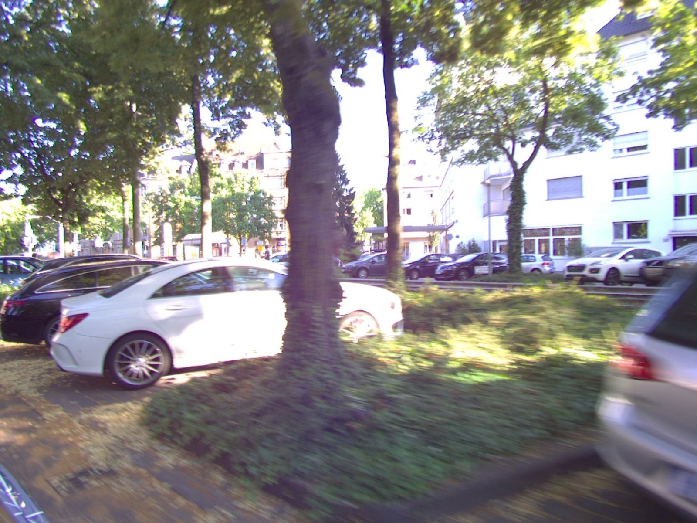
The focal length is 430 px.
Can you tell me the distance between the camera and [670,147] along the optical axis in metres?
26.5

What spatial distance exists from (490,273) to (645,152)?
1732cm

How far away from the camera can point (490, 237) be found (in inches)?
702

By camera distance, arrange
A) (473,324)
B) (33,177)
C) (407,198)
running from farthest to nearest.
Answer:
(407,198) → (33,177) → (473,324)

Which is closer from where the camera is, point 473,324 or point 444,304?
point 473,324

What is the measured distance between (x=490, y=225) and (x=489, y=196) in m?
1.18

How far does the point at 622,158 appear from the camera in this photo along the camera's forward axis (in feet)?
92.4

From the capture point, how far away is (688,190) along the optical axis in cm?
2612

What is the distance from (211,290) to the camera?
5197 millimetres

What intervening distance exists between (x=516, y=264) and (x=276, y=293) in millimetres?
15415

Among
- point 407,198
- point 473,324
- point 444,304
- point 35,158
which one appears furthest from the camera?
point 407,198

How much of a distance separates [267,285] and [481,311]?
10.9 feet

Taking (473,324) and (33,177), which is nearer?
(473,324)

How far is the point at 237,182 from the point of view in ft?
201

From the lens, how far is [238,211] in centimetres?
6488

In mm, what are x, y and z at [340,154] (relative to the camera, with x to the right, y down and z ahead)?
(-67, -846, 3530)

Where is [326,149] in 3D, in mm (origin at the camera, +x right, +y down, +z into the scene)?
(-176, -869, 3464)

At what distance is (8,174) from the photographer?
22482 mm

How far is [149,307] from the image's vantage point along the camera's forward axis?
4924 millimetres

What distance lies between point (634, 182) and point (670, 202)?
17.0 ft

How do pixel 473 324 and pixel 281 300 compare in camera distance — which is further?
pixel 473 324

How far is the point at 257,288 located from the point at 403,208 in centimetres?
7485

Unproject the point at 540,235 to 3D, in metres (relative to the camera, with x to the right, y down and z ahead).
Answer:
(13.97, -1.84, 31.71)
